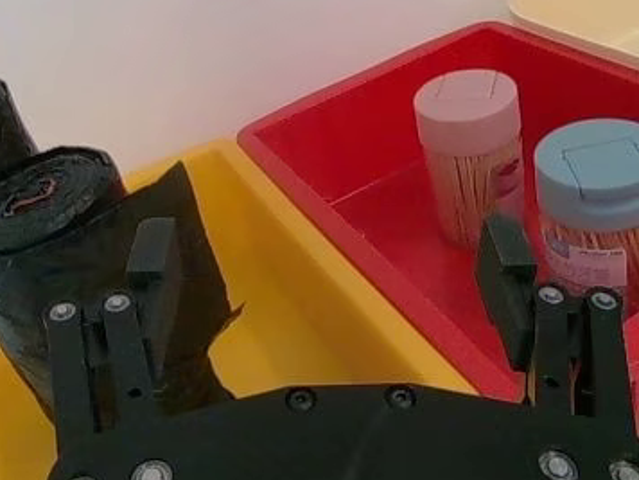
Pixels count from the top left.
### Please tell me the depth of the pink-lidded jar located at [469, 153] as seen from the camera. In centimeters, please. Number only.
33

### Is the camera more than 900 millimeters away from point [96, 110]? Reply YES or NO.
NO

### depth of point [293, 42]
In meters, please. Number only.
0.46

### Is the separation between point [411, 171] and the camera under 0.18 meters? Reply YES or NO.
NO

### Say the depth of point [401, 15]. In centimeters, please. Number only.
49

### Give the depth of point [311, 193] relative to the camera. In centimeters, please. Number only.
33

